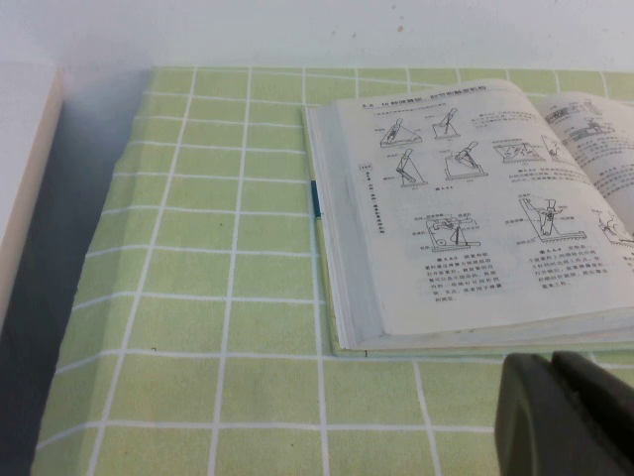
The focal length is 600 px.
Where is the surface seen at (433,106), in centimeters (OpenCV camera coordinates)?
(9.6, -11.3, 48.0)

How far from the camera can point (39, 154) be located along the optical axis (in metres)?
0.432

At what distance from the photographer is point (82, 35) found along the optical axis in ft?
1.671

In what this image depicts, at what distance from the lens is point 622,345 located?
1.050ft

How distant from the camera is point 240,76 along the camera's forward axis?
0.538 m

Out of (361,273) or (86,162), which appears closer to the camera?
(361,273)

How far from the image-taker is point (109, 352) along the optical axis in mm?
296

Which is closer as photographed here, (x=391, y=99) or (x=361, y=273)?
(x=361, y=273)

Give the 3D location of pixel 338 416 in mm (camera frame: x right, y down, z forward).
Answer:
(12, 79, 281)

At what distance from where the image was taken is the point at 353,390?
11.53 inches

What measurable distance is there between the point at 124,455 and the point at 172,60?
1.248 ft

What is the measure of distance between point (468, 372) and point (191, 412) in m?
0.139

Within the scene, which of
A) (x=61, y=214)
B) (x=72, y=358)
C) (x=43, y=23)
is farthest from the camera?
(x=61, y=214)

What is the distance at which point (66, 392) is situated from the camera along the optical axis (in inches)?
11.04

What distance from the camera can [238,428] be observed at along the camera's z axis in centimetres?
27.1

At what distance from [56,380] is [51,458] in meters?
0.042

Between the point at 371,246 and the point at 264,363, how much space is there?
103 millimetres

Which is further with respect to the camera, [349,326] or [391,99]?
[391,99]

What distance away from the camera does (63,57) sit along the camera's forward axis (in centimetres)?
52.0

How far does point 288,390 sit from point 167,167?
8.06 inches

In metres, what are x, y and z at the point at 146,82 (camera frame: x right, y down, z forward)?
(-0.152, -0.149, 0.546)

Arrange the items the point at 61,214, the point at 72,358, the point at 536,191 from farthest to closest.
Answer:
the point at 61,214, the point at 536,191, the point at 72,358

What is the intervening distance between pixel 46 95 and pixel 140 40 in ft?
0.306
